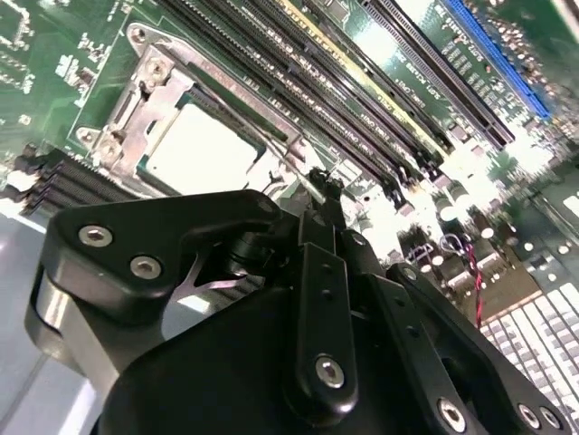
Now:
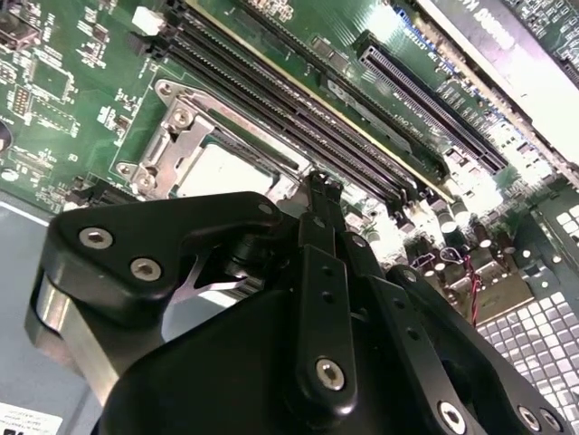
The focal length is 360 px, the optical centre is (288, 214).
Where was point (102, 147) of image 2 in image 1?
[60, 107]
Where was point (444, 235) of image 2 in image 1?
[442, 225]
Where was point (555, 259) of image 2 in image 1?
[562, 250]
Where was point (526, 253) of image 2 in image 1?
[527, 246]
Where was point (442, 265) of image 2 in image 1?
[440, 259]
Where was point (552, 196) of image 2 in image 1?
[556, 181]
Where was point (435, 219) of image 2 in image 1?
[433, 207]
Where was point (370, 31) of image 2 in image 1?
out of view
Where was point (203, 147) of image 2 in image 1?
[179, 108]
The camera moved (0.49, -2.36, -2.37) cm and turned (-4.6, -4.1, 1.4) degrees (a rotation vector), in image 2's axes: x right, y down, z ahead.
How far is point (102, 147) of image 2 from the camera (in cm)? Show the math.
In image 1: (60, 107)
Lens distortion: small
With the camera's turn undone = (60, 107) rotated by (4.6, 4.1, -1.4) degrees = (86, 85)
Disparity in y = 85 - 147 = -62 px
Pixels from centre = 85 - 214 = -129 px
Depth = (focal length * move down - pixels from centre * move ahead) / disparity = (360 * (-2.36) - (-129) * (-2.37)) / (-62) = (-849.6 - 305.73) / (-62) = -1155.33 / (-62) = 18.6 cm
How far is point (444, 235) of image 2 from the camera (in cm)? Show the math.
In image 1: (442, 225)
Lens distortion: small
With the camera's turn undone = (442, 225) rotated by (4.6, 4.1, -1.4) degrees = (474, 192)
Disparity in y = 192 - 235 = -43 px
Pixels from centre = 192 - 214 = -22 px
Depth = (focal length * move down - pixels from centre * move ahead) / disparity = (360 * (-2.36) - (-22) * (-2.37)) / (-43) = (-849.6 - 52.14) / (-43) = -901.74 / (-43) = 21.0 cm
